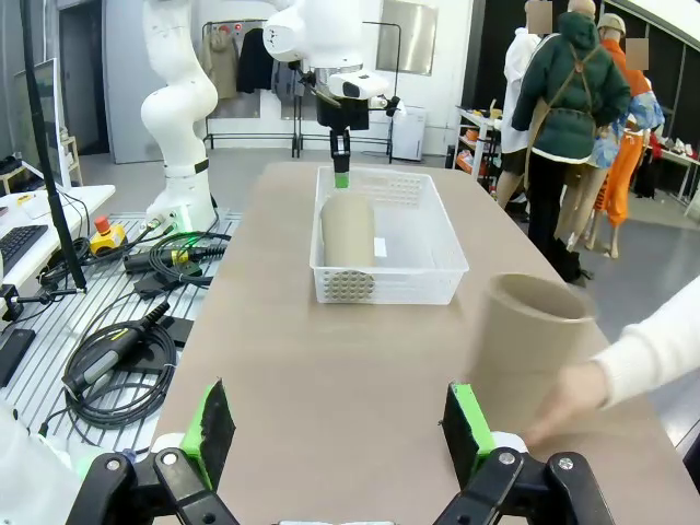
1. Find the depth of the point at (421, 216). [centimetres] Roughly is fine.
about 75 centimeters
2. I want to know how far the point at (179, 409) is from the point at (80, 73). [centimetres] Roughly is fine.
about 483 centimeters
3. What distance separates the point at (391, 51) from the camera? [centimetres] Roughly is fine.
about 338 centimeters
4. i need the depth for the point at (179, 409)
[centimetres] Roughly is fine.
about 38 centimeters
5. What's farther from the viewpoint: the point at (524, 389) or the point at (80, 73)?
the point at (80, 73)
